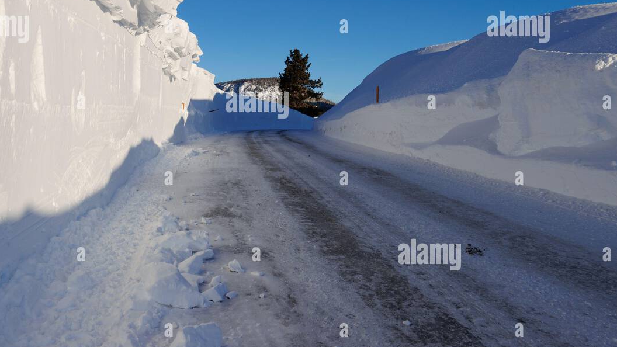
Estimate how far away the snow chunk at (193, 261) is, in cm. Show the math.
Endpoints: (180, 271), (213, 250)
Physical span ~ 39.8 cm
Span in pixels = sqrt((213 - 180)**2 + (271 - 250)**2) = 39 px
Focal length ~ 380 px
Depth = focal length * physical span / span in pixels = 380 * 39.8 / 39 = 387.8 cm
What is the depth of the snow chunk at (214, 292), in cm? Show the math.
Endpoints: (203, 298), (227, 289)
Physical span ~ 22.5 cm
Span in pixels = sqrt((227 - 203)**2 + (298 - 289)**2) = 26 px
Depth = focal length * physical span / span in pixels = 380 * 22.5 / 26 = 328.8 cm
